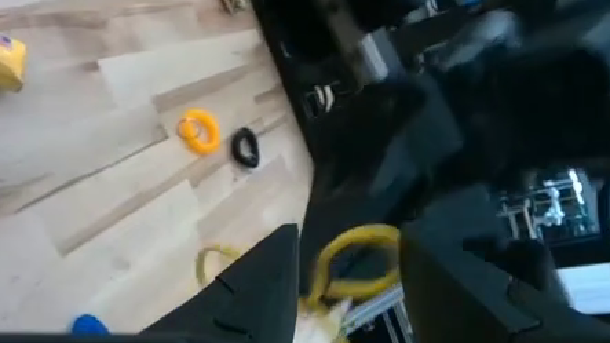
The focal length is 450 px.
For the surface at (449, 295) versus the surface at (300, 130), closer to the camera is the surface at (449, 295).
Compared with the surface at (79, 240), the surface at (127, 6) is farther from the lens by 96 mm.
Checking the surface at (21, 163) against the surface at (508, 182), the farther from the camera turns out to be the surface at (21, 163).
